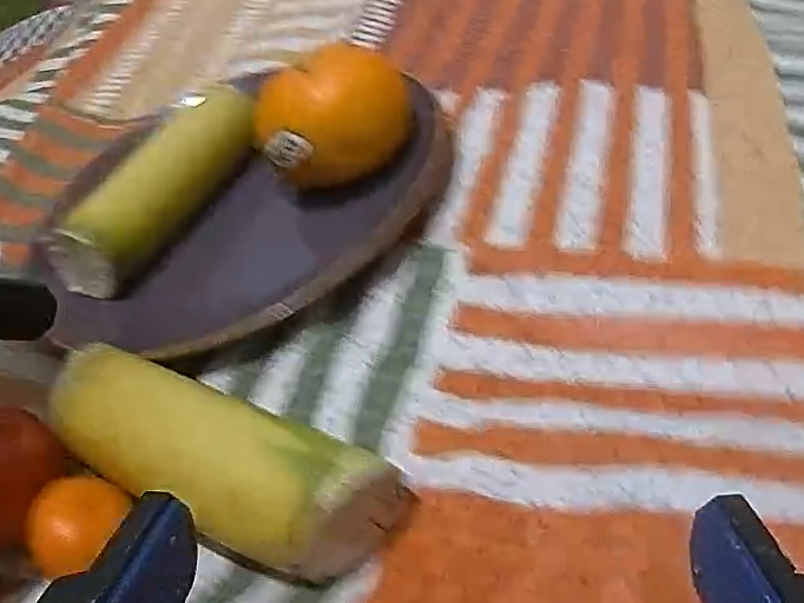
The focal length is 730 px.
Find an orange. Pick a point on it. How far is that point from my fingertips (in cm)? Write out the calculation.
Where the fingertips would meet: at (444, 520), depth ≈ 12.9 cm
Orange: at (331, 114), depth ≈ 26.2 cm
Forward = object depth - fingertip depth = 26.2 - 12.9 = 13.3 cm
Right of the fingertips ≈ -4.1 cm
Down from the fingertips ≈ -11.2 cm
Distance = √(forward² + right² + down²) = √(13.3² + (-4.1)² + (-11.2)²) = 17.9 cm
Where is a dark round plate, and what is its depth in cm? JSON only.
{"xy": [267, 247], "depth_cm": 27.8}
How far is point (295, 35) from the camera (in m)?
0.41
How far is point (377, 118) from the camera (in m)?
0.27
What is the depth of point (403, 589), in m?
0.17
